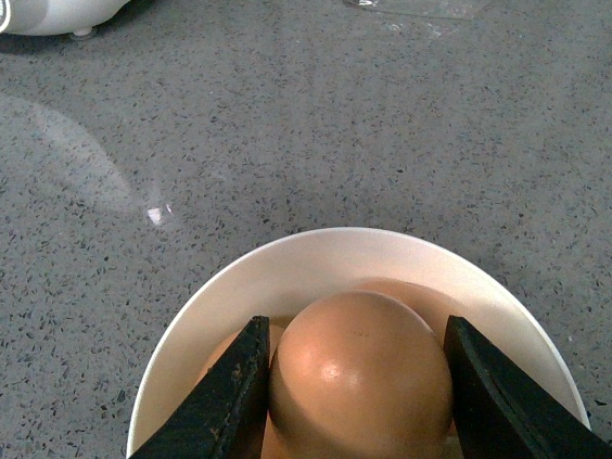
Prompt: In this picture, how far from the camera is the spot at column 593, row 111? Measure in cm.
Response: 24.2 cm.

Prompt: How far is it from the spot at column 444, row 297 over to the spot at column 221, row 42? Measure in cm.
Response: 23.9 cm.

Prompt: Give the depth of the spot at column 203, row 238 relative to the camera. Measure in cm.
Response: 20.1 cm.

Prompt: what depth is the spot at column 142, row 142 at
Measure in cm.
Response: 23.9 cm.

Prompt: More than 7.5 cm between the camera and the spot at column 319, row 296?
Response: Yes.

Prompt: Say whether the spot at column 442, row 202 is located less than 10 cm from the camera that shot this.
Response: No.

